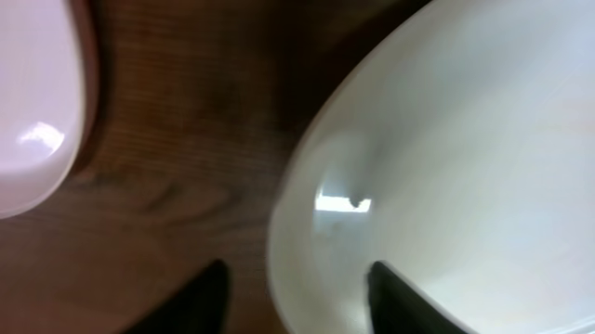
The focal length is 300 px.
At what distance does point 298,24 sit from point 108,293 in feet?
0.668

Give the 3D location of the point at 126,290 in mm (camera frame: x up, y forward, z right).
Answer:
(-79, 192, -111)

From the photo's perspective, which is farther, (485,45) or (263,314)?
(263,314)

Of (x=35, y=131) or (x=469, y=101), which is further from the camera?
(x=35, y=131)

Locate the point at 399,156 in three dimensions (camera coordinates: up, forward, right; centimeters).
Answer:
(0.5, 11.9, 4.0)

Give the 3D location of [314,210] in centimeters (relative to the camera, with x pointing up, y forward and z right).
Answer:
(-1.8, 13.3, 0.7)

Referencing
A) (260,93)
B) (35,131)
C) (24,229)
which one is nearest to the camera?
(260,93)

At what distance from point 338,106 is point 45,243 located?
0.194 m

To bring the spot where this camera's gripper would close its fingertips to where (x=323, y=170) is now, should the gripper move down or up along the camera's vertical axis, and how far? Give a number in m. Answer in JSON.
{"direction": "up", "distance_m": 0.033}

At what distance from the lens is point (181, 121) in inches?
5.14

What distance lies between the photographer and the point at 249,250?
6.34 inches

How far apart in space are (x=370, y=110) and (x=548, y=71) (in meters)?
0.057

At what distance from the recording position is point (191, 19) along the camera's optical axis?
0.111m

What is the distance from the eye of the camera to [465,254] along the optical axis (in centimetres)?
13.4

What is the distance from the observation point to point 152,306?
0.644 ft

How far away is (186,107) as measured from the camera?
5.02 inches

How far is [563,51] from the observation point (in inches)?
3.71

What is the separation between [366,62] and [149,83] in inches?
3.47

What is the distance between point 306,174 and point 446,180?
0.057 meters

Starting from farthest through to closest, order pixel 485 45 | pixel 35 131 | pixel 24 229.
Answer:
pixel 24 229
pixel 35 131
pixel 485 45

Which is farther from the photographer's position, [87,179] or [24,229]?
[24,229]

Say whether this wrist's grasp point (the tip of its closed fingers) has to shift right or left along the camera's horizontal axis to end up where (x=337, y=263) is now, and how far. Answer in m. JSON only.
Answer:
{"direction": "right", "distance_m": 0.019}

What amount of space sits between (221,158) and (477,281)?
0.133m

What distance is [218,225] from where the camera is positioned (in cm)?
15.6

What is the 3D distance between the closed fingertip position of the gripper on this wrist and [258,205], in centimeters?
5.6

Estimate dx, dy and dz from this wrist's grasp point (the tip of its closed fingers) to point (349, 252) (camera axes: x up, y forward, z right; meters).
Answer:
(-0.006, 0.046, 0.024)

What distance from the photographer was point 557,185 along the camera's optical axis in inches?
4.47
